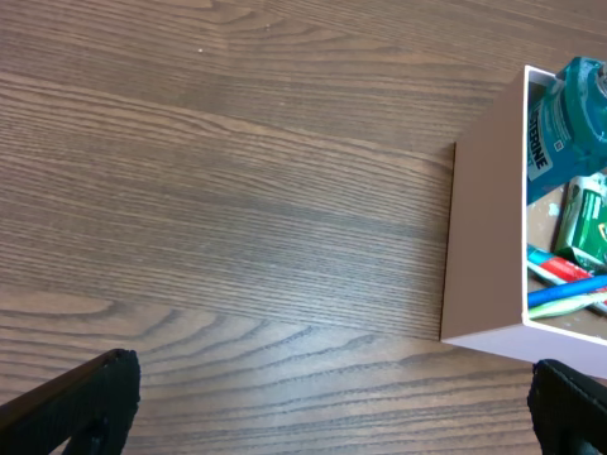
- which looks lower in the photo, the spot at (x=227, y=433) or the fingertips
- the spot at (x=227, y=433)
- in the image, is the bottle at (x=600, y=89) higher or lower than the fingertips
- higher
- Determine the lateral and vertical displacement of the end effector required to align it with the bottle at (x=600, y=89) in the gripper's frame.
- 15.8 centimeters right, 4.1 centimeters up
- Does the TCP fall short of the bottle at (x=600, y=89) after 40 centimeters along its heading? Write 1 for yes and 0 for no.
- 0
